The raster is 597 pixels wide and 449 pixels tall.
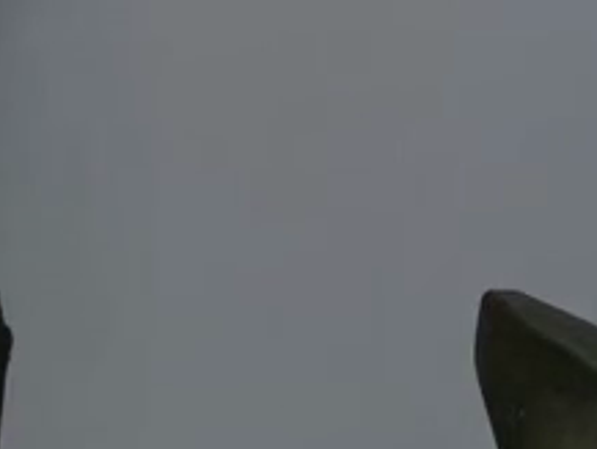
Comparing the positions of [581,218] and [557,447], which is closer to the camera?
[557,447]

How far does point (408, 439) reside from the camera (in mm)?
204

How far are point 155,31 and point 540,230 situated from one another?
0.13 m

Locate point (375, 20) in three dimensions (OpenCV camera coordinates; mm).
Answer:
(21, -58, 257)

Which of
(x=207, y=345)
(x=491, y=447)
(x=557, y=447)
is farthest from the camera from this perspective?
(x=207, y=345)

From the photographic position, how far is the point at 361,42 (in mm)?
254

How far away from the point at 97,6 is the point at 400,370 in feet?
0.52

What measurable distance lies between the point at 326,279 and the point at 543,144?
0.06 meters

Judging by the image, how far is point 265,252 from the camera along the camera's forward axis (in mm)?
233

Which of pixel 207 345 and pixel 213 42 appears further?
pixel 213 42

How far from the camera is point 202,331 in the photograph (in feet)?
0.74

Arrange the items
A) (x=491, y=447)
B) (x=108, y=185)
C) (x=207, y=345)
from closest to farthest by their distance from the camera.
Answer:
(x=491, y=447)
(x=207, y=345)
(x=108, y=185)

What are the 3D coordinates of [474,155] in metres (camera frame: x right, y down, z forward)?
(0.043, -0.017, 0.231)

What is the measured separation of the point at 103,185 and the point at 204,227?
0.04 meters

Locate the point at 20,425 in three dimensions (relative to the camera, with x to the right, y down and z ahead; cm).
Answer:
(-7.3, 5.2, 22.6)

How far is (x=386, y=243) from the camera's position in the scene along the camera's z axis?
226mm

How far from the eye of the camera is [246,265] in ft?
0.76

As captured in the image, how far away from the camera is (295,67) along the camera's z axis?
0.841 feet

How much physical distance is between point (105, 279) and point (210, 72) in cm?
6.9

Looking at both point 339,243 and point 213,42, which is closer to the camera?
point 339,243

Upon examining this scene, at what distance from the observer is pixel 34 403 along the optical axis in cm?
22.8

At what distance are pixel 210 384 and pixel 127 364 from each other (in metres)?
0.02

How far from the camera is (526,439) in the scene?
0.10m
